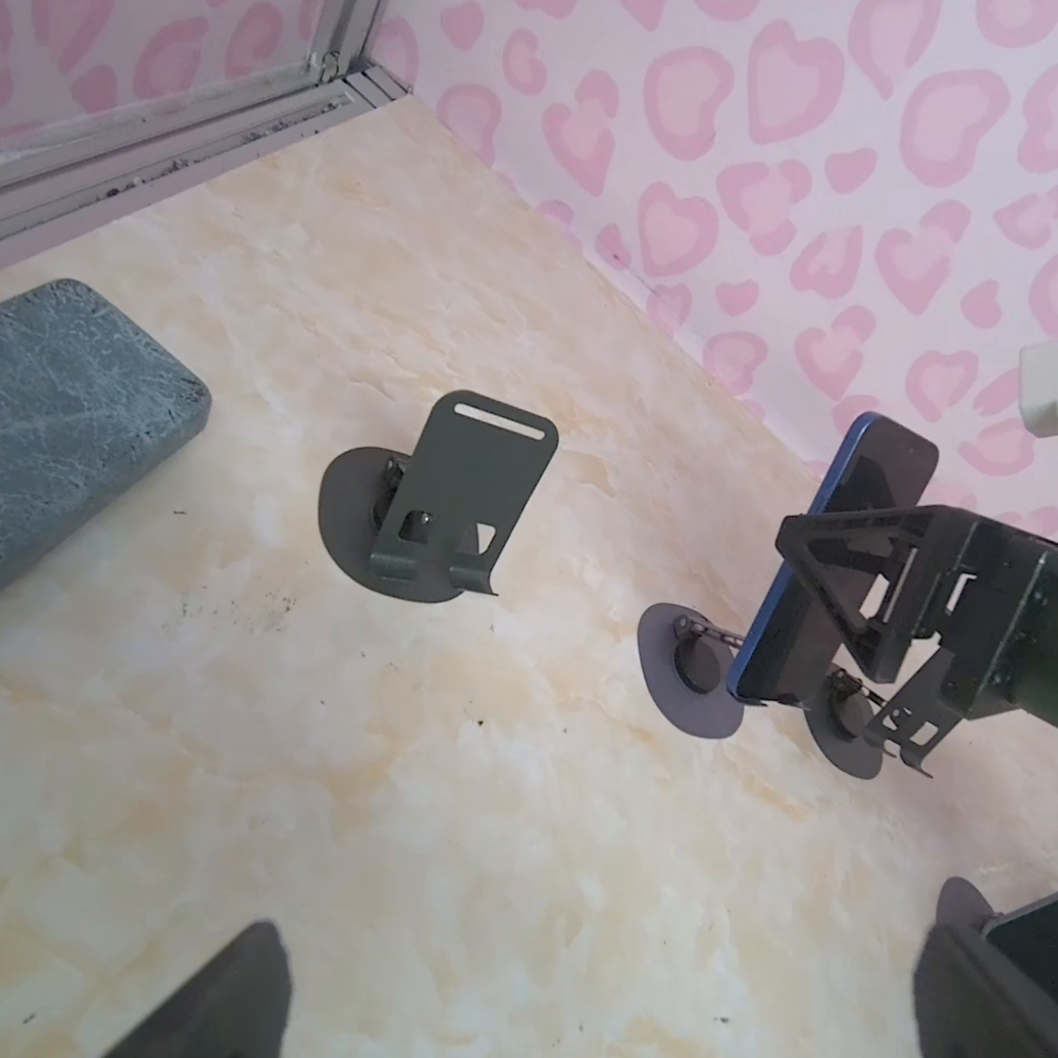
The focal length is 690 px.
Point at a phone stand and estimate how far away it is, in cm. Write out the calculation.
Pixel: (683, 703)
Edges: (689, 608), (691, 735)
Span in pixels = √((691 - 689)² + (735 - 608)²) = 127 px
True span ≈ 7.3 cm
Distance = focal length × true span / span in pixels = 690 × 7.3 / 127 = 39.7 cm
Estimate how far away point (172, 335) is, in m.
0.32
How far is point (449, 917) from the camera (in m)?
0.27
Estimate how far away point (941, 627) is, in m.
0.25
